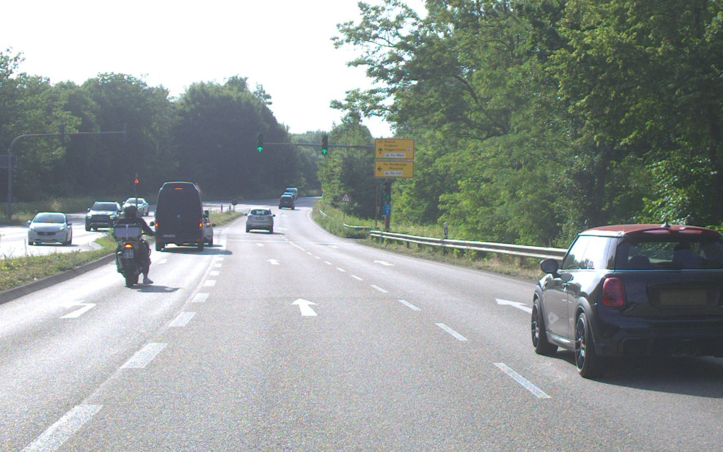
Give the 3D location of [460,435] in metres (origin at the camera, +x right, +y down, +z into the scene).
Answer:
(0.69, 1.46, 10.72)

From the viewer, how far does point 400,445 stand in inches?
404

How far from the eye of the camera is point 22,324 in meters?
21.8

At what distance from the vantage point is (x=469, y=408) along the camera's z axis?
1230 centimetres

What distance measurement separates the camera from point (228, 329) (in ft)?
67.2

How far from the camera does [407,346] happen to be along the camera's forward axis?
17970 millimetres

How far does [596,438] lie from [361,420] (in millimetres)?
1864

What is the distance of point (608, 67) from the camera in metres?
34.0

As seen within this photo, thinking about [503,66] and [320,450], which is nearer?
[320,450]

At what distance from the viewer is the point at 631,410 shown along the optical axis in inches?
482

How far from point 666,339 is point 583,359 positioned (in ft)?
9.17

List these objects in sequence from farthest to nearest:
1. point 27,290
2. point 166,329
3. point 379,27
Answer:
point 379,27
point 27,290
point 166,329

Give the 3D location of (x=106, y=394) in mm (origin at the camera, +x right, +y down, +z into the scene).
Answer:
(-2179, 1431, 13093)

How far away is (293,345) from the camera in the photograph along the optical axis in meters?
18.1

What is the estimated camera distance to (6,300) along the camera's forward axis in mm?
26302

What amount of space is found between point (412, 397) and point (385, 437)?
2389 millimetres

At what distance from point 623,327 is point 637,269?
561 millimetres

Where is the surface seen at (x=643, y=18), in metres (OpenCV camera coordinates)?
(6.45, -4.72, 35.14)

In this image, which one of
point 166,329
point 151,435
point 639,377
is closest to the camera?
point 151,435

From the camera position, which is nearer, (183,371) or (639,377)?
(639,377)

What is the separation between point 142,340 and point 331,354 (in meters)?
3.00

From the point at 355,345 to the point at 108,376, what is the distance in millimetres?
4139

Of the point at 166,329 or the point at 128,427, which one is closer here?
the point at 128,427
